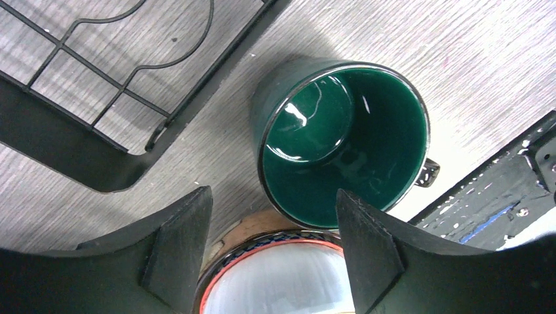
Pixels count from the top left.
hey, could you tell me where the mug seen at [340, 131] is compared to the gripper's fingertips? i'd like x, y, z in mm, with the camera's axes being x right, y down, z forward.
(50, -38, 65)
